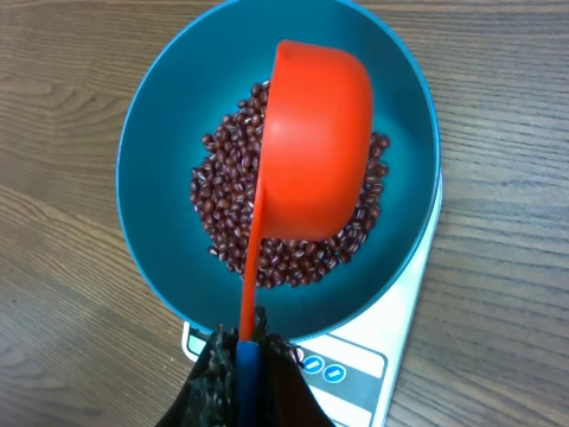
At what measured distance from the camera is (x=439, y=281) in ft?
0.794

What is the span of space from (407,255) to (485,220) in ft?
0.361

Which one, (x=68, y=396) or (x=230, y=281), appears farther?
(x=68, y=396)

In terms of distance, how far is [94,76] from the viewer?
0.364 metres

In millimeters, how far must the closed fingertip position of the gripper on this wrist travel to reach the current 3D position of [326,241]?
131

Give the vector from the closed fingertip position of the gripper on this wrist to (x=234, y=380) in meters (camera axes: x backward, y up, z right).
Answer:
(0.025, 0.004, -0.002)

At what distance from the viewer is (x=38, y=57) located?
39.8 cm

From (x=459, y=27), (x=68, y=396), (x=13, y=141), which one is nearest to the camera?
(x=459, y=27)

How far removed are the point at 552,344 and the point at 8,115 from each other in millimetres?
531

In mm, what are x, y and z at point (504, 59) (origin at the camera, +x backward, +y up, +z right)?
(-235, 91, 130)

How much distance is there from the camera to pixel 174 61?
20.5 cm

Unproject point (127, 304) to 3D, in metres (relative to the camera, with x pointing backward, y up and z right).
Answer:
(-0.333, -0.081, -0.140)

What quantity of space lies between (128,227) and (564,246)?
0.240 m

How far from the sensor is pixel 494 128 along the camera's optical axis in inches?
9.26

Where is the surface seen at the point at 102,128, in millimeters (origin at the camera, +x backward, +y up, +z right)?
(-356, 81, -174)

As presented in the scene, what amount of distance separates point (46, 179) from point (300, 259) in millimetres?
307

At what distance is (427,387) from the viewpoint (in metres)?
0.241

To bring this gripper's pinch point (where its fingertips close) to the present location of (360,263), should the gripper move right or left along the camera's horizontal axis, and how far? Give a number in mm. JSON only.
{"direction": "right", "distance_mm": 48}

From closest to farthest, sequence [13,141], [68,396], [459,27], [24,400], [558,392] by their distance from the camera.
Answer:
[558,392]
[459,27]
[68,396]
[24,400]
[13,141]

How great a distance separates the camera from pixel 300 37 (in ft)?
0.663

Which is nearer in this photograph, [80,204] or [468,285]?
[468,285]

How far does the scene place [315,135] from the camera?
10.5 cm

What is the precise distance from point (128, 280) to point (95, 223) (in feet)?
0.221

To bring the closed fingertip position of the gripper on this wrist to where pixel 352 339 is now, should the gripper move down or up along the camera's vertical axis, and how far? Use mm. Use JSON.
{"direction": "down", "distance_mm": 43}

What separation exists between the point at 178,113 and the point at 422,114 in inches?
5.55

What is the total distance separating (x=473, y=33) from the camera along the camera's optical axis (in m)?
0.242

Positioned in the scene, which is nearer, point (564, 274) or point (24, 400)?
point (564, 274)
